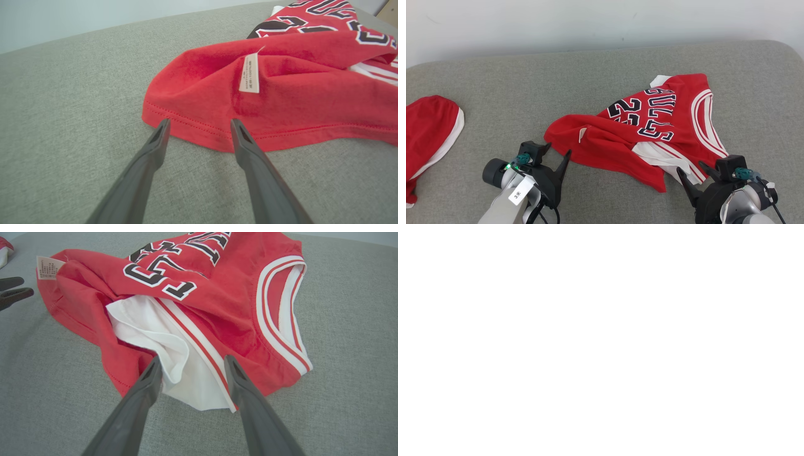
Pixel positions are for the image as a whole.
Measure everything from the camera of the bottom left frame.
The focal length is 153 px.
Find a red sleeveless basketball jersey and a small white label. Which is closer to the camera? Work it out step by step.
Red sleeveless basketball jersey: at (217, 304), depth ≈ 13.9 cm
Small white label: at (47, 268), depth ≈ 16.6 cm
Depths: 13.9 < 16.6
Answer: red sleeveless basketball jersey
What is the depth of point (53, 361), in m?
0.18
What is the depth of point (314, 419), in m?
0.14
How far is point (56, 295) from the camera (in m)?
0.19
